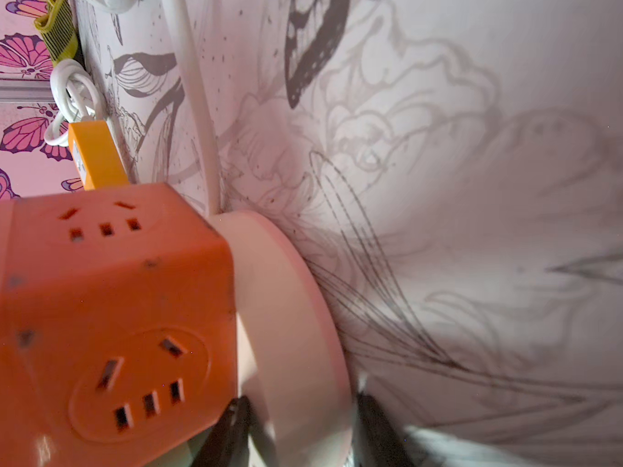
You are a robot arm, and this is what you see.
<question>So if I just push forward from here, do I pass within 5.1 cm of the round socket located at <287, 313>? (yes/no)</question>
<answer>yes</answer>
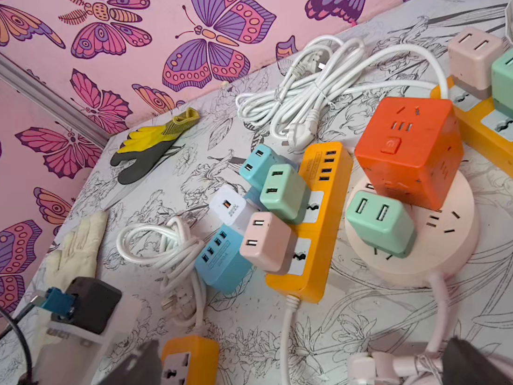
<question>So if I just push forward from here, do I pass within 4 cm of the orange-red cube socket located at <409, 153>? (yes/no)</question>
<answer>no</answer>
